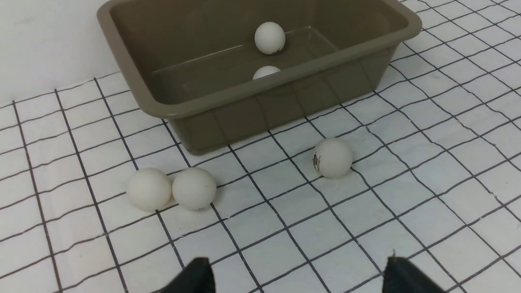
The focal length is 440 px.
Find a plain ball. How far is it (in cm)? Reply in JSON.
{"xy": [149, 188], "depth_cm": 40.5}
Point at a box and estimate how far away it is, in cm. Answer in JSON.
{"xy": [188, 56], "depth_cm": 56.8}
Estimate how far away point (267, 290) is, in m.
0.368
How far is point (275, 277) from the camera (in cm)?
37.6
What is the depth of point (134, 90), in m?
0.397
